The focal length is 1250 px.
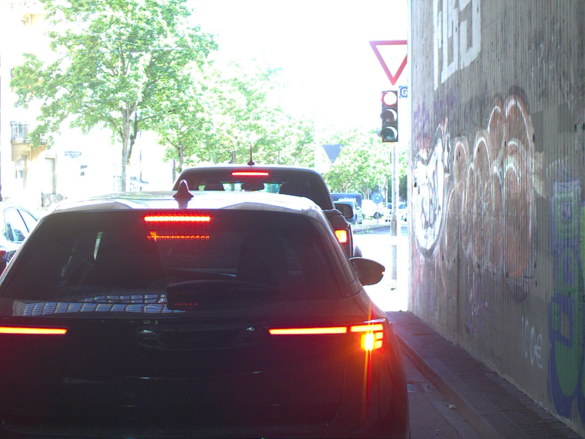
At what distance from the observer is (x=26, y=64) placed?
203 feet

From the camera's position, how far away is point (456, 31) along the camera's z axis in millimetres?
12670

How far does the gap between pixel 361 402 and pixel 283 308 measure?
0.43m

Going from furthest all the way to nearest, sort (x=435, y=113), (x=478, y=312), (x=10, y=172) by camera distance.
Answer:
1. (x=10, y=172)
2. (x=435, y=113)
3. (x=478, y=312)

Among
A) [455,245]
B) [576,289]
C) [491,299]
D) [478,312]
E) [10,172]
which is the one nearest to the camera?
[576,289]

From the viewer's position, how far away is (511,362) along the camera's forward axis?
388 inches

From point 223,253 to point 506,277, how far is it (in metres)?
5.78

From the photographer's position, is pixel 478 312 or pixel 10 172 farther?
pixel 10 172

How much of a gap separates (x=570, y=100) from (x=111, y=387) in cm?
444

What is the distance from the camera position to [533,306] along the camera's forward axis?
355 inches

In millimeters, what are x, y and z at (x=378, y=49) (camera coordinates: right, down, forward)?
(1323, -2601, 19326)

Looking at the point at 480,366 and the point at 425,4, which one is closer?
the point at 480,366

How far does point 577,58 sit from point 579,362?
6.01ft

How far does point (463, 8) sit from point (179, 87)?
46.6 metres

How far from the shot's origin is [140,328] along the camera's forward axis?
4283 mm

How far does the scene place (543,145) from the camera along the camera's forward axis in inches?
341

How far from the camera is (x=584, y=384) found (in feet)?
24.8

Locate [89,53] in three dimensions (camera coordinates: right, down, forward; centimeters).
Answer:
(-923, -751, 5706)

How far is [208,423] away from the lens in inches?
169

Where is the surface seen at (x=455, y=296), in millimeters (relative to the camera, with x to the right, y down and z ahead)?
(1647, 776, 12703)

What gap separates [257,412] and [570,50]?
430 centimetres

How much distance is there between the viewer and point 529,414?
8.30m

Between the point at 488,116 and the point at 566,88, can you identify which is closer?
the point at 566,88
